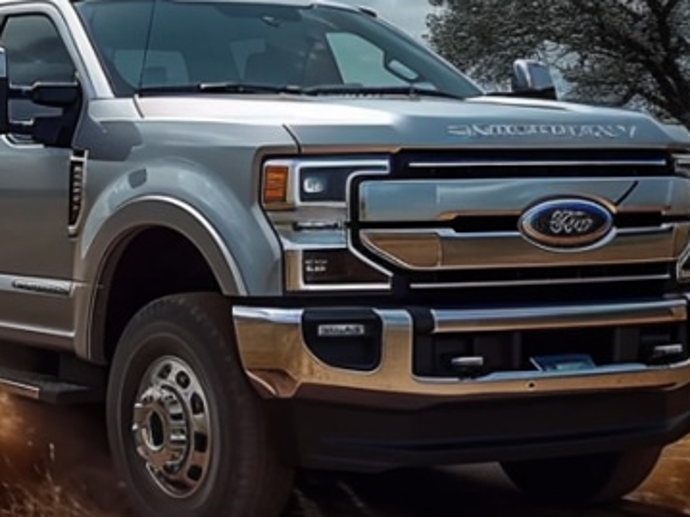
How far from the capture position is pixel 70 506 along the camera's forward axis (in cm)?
769

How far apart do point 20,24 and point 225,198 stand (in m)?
2.21

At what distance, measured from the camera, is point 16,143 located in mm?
7875

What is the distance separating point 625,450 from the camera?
289 inches

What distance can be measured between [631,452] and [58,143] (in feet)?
8.37

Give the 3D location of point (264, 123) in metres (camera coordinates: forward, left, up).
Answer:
(6.56, 0.27, 0.45)

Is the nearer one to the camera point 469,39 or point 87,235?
point 87,235

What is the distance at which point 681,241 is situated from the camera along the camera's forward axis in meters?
7.16

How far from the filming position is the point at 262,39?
26.4 feet

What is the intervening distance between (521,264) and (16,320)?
2376 mm

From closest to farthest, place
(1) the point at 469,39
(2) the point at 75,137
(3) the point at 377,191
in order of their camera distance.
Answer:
(3) the point at 377,191
(2) the point at 75,137
(1) the point at 469,39

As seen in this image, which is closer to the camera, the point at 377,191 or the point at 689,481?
the point at 377,191

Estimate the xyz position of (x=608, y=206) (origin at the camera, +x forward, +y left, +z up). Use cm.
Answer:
(683, -89, 18)

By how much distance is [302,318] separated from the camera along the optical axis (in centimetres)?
628

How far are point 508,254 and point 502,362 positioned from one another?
0.36 meters

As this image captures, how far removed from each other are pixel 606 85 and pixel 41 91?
26.7 meters

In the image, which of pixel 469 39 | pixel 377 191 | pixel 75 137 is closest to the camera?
pixel 377 191

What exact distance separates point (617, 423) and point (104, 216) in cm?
200

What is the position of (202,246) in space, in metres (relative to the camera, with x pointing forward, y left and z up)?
(6.68, 0.49, 0.04)

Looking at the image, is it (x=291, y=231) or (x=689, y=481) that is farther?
(x=689, y=481)

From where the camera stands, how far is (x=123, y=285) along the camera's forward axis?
747 cm

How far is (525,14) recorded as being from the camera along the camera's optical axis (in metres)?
33.3

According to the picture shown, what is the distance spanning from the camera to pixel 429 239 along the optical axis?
642 centimetres
